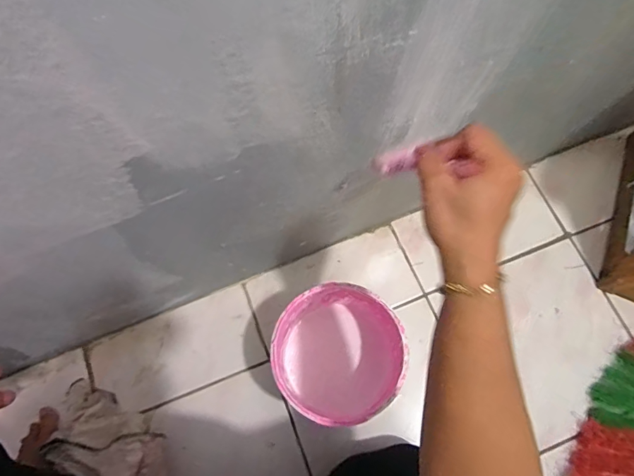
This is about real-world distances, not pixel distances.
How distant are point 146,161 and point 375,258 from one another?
0.501 m

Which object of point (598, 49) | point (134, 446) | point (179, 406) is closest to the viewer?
point (598, 49)

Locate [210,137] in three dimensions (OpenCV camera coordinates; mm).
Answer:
(-91, -86, 372)

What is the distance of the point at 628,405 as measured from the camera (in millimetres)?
619

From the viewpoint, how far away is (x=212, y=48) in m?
0.288

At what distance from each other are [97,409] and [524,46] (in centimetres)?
73.6

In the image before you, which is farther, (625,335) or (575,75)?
(625,335)

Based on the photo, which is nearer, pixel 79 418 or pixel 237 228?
pixel 237 228

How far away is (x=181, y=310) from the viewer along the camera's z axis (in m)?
0.744

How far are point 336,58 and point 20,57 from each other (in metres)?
0.215

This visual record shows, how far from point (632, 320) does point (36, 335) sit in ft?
3.044

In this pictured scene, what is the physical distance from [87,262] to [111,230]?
0.226 ft

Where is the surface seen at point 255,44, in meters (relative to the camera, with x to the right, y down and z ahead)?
(-0.043, -0.133, 0.301)

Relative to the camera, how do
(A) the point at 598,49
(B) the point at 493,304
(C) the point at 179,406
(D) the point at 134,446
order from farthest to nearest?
(C) the point at 179,406
(D) the point at 134,446
(A) the point at 598,49
(B) the point at 493,304

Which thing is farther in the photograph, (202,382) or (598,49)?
(202,382)

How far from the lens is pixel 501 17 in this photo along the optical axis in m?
0.388

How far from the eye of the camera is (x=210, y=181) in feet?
1.445

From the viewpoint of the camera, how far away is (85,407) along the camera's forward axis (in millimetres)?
661

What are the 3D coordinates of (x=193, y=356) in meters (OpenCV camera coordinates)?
(-0.205, 0.196, 0.722)

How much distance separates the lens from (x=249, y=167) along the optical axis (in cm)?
43.9

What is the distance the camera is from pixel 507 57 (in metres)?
0.451

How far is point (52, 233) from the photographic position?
0.399 metres

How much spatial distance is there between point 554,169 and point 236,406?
2.322 feet
